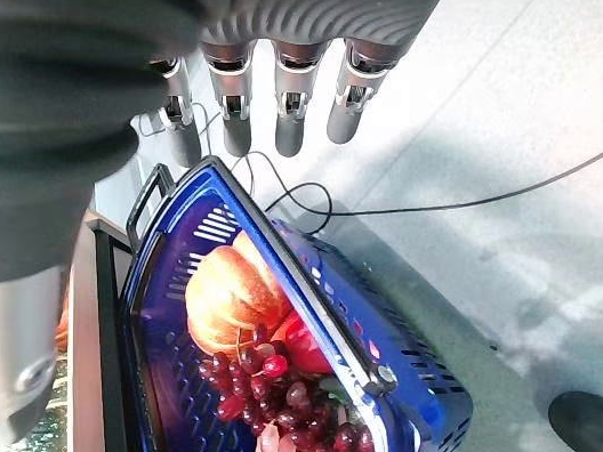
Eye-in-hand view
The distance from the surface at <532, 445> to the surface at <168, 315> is 0.555 metres.
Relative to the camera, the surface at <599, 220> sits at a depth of 0.537 metres.
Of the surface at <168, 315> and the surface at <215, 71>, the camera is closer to the surface at <215, 71>.
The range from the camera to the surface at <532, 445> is 0.519 metres.
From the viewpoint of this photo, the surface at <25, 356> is 0.065 metres away.
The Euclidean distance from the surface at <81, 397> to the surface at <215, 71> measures 0.439 metres.
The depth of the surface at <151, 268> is 0.575 metres.
